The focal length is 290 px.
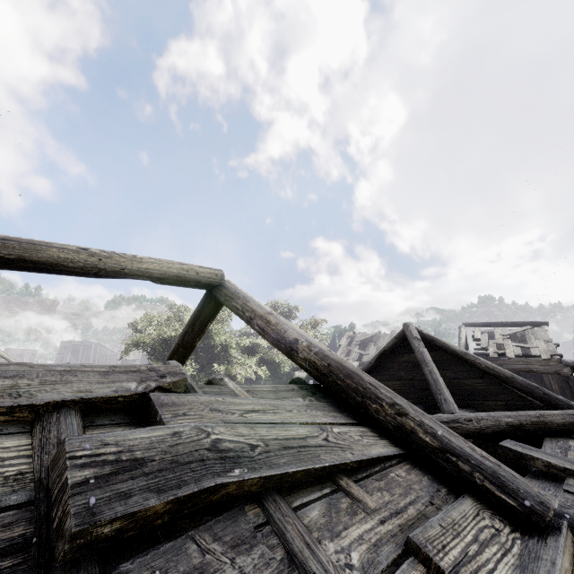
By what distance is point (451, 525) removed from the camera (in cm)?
180

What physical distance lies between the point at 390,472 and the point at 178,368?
6.25 feet

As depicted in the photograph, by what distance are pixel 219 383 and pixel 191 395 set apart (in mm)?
765

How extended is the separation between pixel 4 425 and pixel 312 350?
112 inches

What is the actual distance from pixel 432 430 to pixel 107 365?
9.13 feet

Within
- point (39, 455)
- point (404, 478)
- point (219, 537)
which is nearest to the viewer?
point (219, 537)

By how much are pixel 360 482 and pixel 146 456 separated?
1473mm

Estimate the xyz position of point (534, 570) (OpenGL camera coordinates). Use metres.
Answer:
(1.40, -1.60, -1.62)

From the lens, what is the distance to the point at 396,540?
5.27ft

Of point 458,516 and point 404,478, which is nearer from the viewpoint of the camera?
point 458,516

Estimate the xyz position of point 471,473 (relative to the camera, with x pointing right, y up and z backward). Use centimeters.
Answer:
(148, -150, -231)

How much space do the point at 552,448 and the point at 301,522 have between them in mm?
4965

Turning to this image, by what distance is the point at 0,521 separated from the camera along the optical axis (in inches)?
41.3

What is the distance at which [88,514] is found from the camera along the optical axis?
957mm

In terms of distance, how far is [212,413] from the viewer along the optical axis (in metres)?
1.89

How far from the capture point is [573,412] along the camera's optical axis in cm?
509

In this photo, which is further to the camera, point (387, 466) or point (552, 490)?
point (552, 490)

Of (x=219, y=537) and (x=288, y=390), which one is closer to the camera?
(x=219, y=537)

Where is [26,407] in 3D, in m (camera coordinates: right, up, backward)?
(-1.36, -0.63, -1.50)

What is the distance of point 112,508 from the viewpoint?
3.29 ft

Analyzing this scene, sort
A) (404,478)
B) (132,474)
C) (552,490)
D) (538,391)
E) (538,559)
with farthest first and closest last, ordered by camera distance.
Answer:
(538,391)
(552,490)
(404,478)
(538,559)
(132,474)

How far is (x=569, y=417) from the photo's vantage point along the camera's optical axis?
197 inches

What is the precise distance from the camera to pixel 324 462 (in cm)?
182
